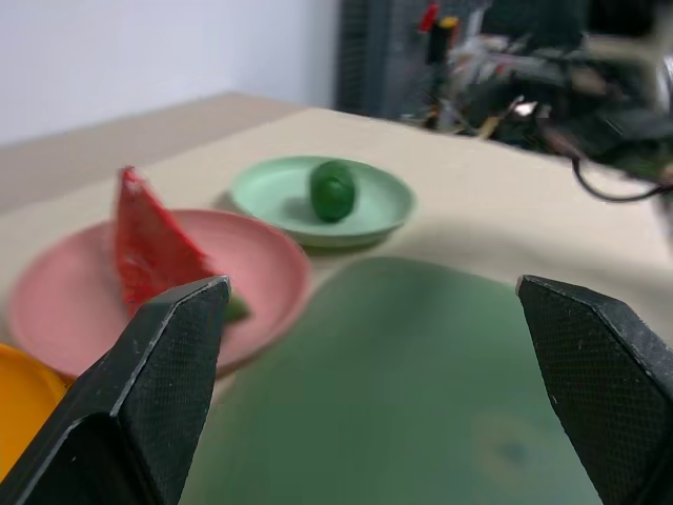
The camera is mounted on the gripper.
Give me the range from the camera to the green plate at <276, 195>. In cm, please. 46.2 centimeters
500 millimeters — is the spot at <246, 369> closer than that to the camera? Yep
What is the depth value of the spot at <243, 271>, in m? 0.333 meters
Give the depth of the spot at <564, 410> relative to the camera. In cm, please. 8.1 centimeters
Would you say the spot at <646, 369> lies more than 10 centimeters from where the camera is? Nope
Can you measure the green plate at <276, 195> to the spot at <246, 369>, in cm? 25.1 centimeters
